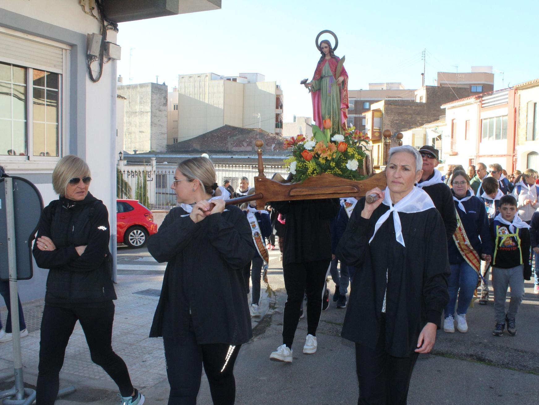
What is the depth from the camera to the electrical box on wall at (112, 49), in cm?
766.4
